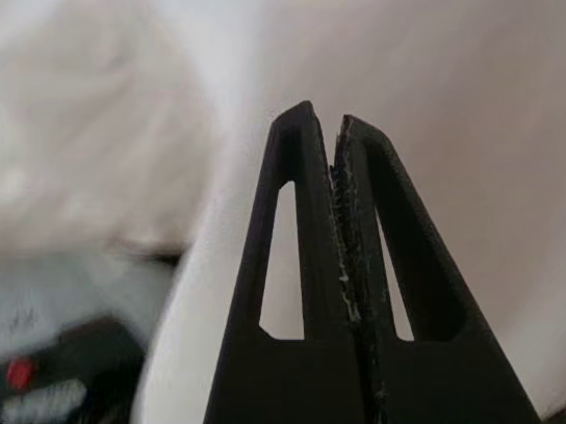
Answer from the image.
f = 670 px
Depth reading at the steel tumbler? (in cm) There isn't a steel tumbler in this view.
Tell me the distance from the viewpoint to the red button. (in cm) Around 71.1 centimeters.
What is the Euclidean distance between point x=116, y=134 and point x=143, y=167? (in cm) Around 3.1 centimeters.
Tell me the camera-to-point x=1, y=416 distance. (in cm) Around 72.9 centimeters.
